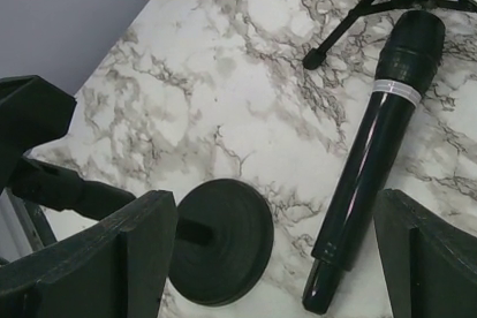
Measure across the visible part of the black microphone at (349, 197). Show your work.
Actual size ~ 23.2 cm
Edges: (304, 304), (429, 13)
Size in the image = sqrt((429 - 304)**2 + (304 - 13)**2) = 317 px
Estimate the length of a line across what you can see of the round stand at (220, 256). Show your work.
Actual size ~ 10.5 cm
Edges: (214, 305), (231, 179)
Size in the image = sqrt((231 - 214)**2 + (305 - 179)**2) = 127 px
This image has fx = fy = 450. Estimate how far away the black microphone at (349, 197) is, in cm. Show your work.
Depth = focal length * actual size / size in the image = 450 * 23.2 / 317 = 32.9 cm
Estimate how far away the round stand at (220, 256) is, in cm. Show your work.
Depth = focal length * actual size / size in the image = 450 * 10.5 / 127 = 37.2 cm
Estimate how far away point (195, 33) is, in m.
0.525
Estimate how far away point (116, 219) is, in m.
0.114
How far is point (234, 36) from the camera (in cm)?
49.0
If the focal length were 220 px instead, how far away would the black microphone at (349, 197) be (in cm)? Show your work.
Depth = focal length * actual size / size in the image = 220 * 23.2 / 317 = 16.1 cm
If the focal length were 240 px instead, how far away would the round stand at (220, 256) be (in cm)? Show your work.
Depth = focal length * actual size / size in the image = 240 * 10.5 / 127 = 19.8 cm
